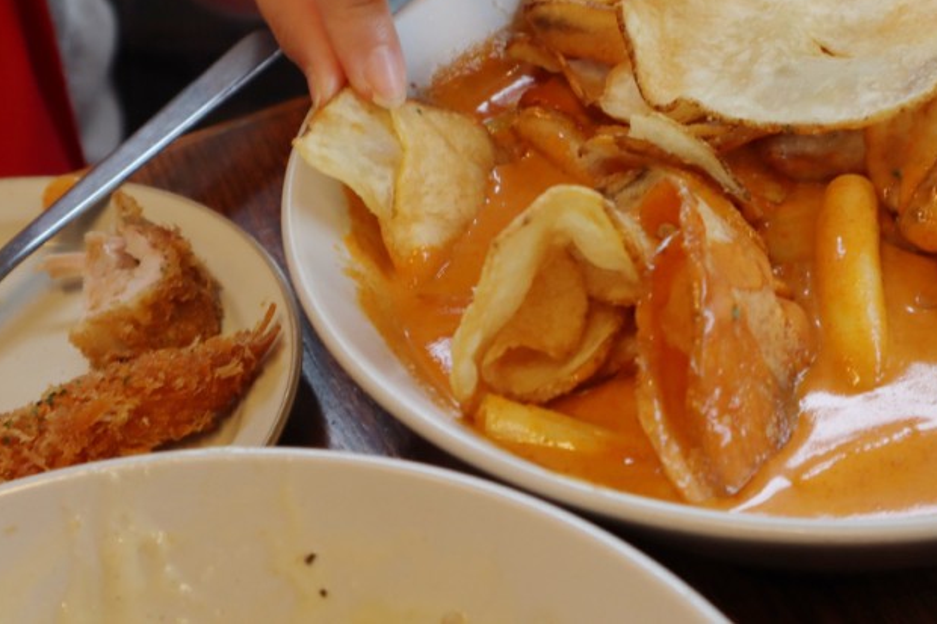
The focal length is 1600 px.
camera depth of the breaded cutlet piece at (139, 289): 34 cm.
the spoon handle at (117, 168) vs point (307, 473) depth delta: 13 cm.
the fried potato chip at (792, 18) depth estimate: 35 cm.
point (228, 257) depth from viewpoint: 36 cm.
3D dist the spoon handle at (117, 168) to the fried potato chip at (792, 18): 16 cm.
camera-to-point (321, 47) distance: 37 cm.
